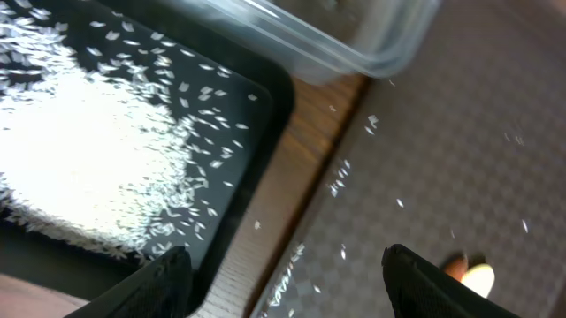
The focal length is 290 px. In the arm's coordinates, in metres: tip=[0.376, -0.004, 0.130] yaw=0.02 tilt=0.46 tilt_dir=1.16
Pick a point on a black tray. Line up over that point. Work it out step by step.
Black tray: at (56, 265)
Going straight down, the gripper lands at: (252, 202)
Offset right in the picture ≈ -0.130 m
Offset up in the picture ≈ -0.042 m
Picture right, in the arm's axes = (cos(yaw), sin(yaw)) = (cos(0.02), sin(0.02)) = (1.000, 0.020)
Picture up, in the arm's axes = (-sin(yaw), cos(yaw)) = (-0.020, 1.000)
Move = offset right * picture right + offset up * picture up = -0.130 * (1.000, 0.020) + (-0.042) * (-0.020, 1.000) = (-0.129, -0.045) m
Goal = tip + move = (0.376, -0.004) + (-0.129, -0.045) = (0.247, -0.049) m
Length of the move = sqrt((-0.129)^2 + (-0.045)^2) = 0.137 m
Already lined up (within 0.02 m)? 0.137 >= 0.02, so no
